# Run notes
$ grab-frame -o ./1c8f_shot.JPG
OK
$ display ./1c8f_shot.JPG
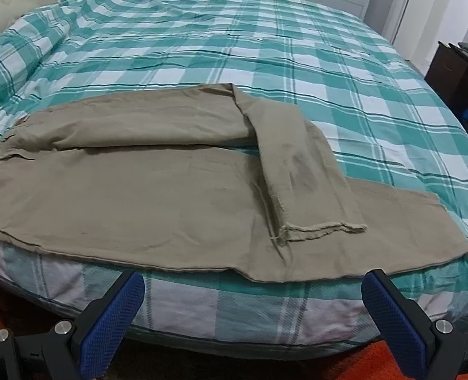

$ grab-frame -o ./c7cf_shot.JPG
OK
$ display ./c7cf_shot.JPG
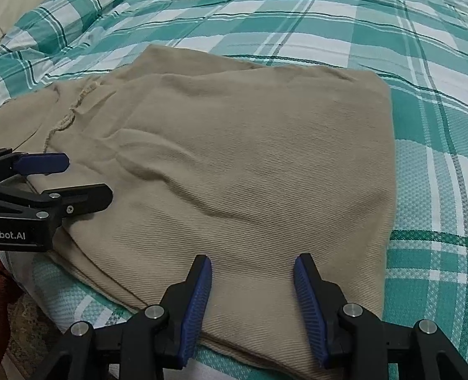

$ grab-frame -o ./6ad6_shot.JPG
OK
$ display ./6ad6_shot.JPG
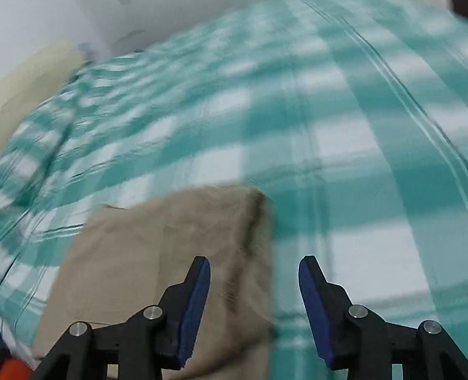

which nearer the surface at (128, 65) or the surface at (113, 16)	the surface at (128, 65)
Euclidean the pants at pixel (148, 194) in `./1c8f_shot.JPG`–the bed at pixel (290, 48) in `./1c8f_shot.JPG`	0.645m
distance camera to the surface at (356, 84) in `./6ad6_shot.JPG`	0.356m
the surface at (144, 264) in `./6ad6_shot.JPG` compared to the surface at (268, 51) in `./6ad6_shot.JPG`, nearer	the surface at (144, 264) in `./6ad6_shot.JPG`
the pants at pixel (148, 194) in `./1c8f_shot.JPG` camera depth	0.345m
